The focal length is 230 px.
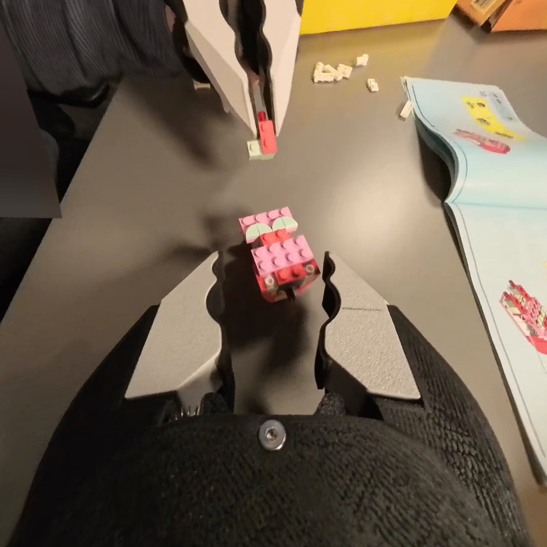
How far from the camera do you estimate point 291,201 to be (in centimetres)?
19.3

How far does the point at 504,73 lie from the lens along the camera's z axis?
0.979ft

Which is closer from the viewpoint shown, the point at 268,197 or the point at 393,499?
the point at 393,499

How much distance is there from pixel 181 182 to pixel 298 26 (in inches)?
4.98

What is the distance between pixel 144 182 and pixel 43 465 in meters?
0.189

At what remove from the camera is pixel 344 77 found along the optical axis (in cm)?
26.8

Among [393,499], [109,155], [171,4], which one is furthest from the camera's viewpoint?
[109,155]

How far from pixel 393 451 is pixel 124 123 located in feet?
0.947

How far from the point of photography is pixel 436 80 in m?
0.280

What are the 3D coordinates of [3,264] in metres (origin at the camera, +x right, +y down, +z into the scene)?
(-0.256, -0.009, 0.222)

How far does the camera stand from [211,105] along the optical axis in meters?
0.232

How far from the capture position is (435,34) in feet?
1.069

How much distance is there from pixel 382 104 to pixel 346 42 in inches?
4.87

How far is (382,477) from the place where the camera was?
0.044 m

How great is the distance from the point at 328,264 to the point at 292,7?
0.144 meters

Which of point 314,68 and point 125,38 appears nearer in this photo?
point 125,38

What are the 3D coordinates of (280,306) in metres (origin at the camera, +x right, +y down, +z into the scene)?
(0.005, 0.022, 0.158)

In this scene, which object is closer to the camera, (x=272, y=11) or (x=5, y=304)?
(x=272, y=11)

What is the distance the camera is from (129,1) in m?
0.190

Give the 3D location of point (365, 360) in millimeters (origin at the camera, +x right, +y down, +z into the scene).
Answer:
(28, 26, 70)

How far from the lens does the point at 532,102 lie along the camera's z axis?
278mm

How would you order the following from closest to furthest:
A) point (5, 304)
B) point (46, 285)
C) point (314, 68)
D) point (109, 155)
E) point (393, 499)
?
point (393, 499) < point (46, 285) < point (109, 155) < point (5, 304) < point (314, 68)

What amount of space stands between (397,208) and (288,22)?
5.78 inches
